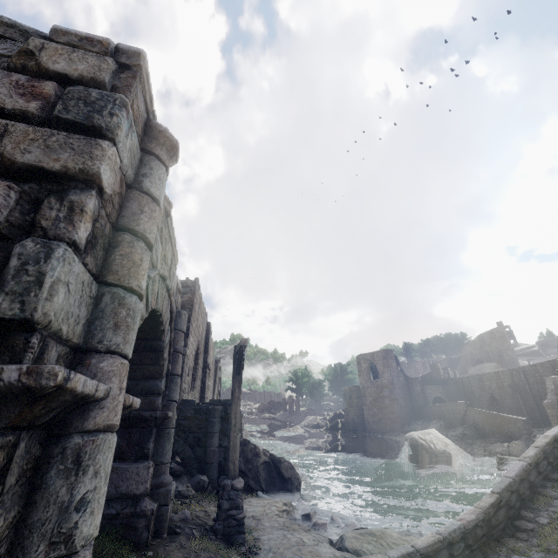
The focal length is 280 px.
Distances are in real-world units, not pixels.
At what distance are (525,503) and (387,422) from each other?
120ft

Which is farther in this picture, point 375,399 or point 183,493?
point 375,399

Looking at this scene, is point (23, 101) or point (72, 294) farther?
point (23, 101)

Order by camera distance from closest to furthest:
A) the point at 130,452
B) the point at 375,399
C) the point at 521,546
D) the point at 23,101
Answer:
the point at 23,101, the point at 130,452, the point at 521,546, the point at 375,399

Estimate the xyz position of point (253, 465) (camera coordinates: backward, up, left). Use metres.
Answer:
(-14.39, -9.60, 1.33)

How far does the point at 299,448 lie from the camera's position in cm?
3812

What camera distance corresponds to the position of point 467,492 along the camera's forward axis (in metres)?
19.7

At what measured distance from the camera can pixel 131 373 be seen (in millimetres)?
6508

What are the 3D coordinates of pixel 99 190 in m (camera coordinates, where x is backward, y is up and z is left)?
(-2.52, 0.80, 1.62)

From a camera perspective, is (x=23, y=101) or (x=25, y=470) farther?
(x=23, y=101)

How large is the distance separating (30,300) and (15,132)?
1657mm

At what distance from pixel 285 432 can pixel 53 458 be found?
1923 inches

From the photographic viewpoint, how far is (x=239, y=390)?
334 inches

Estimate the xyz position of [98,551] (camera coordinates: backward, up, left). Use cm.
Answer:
(-449, -438, 291)

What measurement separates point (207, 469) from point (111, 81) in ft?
39.0

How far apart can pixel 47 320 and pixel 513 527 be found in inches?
434

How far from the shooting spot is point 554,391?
76.6 feet

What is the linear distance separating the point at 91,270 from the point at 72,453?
1.45m

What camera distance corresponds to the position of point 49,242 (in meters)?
2.05

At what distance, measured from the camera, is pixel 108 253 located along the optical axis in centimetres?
281

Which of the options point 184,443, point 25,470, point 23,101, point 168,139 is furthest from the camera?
point 184,443

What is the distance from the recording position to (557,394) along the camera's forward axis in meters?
23.2

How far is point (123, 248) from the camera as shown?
289 centimetres
